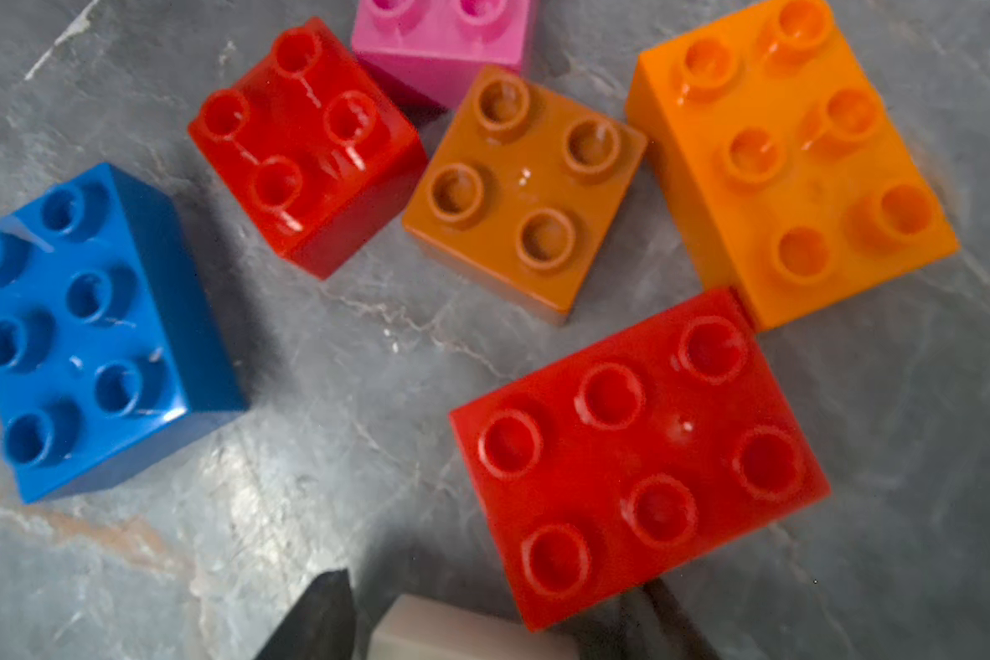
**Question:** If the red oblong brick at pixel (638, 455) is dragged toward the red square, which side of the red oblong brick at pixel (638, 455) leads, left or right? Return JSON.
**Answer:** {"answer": "left"}

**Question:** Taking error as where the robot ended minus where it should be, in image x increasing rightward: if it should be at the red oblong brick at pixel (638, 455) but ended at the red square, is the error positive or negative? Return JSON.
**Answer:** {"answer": "negative"}

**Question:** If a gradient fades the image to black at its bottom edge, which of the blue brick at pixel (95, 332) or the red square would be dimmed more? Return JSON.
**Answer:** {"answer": "the blue brick"}

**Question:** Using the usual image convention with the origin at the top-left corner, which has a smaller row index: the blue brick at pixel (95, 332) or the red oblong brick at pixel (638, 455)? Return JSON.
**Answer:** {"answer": "the blue brick"}

